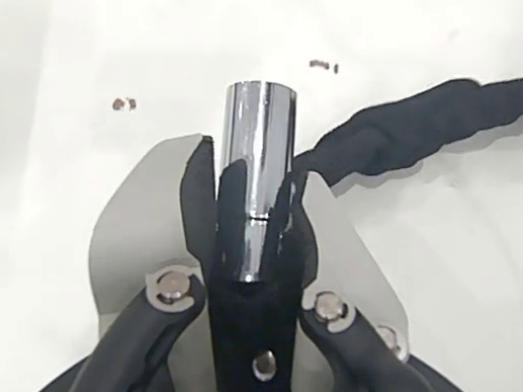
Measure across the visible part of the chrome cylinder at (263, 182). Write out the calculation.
Real span ≈ 1.7 cm
Edges: (219, 179), (287, 184)
Apparent span = √((287 − 219)² + (184 − 179)²) = 68 px
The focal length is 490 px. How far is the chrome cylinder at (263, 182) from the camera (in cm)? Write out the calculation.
Distance from the camera = focal length × real span / apparent span = 490 × 1.7 / 68 = 12.2 cm
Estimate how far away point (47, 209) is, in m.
0.174
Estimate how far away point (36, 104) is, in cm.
19.1
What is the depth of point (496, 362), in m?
0.151
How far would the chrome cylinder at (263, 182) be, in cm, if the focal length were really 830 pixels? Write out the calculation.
Distance from the camera = focal length × real span / apparent span = 830 × 1.7 / 68 = 20.8 cm
